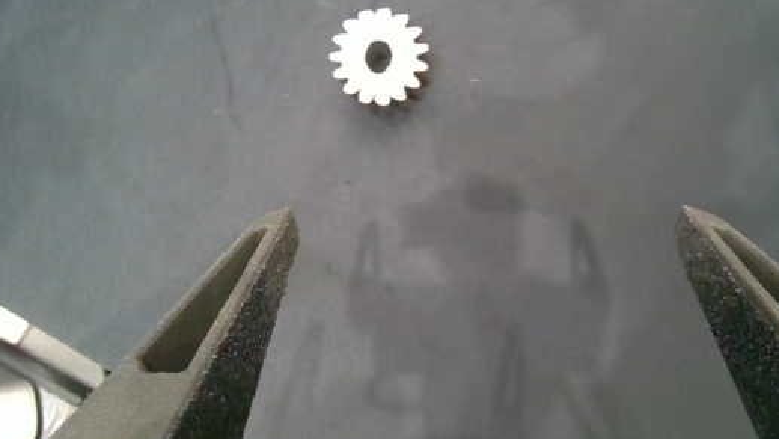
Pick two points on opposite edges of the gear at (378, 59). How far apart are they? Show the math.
Real size ≈ 4.1 cm
Edge pixels: (375, 103), (383, 8)
Size in the image = √((383 - 375)² + (103 - 8)²) = 95 px
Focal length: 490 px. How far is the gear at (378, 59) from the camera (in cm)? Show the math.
Distance from the camera = focal length × real size / size in the image = 490 × 4.1 / 95 = 21.1 cm
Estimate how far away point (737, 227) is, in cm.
24.0
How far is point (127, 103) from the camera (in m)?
0.253
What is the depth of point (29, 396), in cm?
31.1
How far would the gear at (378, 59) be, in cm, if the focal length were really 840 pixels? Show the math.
Distance from the camera = focal length × real size / size in the image = 840 × 4.1 / 95 = 36.3 cm
